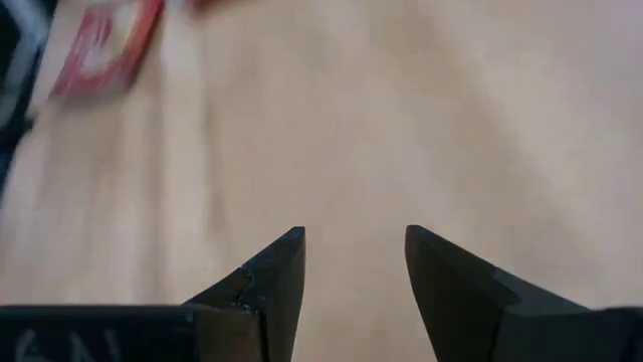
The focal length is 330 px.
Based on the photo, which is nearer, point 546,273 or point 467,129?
point 546,273

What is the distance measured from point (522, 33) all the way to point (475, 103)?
2.43 inches

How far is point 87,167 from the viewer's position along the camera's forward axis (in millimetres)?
284

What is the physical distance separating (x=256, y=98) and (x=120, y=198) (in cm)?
13.5

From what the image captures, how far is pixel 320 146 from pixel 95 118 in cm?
24.2

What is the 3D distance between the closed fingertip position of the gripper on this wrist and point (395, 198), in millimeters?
85

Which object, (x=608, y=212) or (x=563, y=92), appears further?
(x=563, y=92)

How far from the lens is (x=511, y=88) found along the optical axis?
195 mm

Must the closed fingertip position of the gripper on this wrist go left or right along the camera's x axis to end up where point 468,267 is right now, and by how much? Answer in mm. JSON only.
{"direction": "right", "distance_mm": 22}

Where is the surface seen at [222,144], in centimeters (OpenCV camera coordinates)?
(-7.7, -2.9, 24.7)

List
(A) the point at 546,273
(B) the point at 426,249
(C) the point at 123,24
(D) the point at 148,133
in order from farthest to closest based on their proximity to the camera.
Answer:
(C) the point at 123,24
(D) the point at 148,133
(A) the point at 546,273
(B) the point at 426,249

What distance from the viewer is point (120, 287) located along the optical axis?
219 mm

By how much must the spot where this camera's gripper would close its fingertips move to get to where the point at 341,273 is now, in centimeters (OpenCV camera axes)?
(-0.1, 3.1, 6.9)

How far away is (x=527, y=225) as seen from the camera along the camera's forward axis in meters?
0.16

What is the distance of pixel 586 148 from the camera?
0.551 ft

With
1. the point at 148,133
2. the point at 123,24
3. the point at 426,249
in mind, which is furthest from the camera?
the point at 123,24

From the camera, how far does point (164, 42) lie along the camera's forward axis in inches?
13.11

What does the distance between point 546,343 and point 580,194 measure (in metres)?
0.15

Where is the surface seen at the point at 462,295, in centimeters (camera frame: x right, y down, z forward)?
(3.0, 2.4, 7.0)

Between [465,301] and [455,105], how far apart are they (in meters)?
0.16

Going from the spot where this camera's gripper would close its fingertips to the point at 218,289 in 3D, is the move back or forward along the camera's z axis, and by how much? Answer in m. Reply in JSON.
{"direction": "back", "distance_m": 0.045}

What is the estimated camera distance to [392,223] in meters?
0.18

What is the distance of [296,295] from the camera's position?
0.09 meters

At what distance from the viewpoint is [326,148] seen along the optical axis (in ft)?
0.71

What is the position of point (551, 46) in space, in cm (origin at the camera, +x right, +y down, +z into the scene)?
(14.2, -8.4, 19.9)

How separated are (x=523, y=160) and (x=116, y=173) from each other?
0.30m

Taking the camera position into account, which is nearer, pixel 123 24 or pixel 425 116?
pixel 425 116
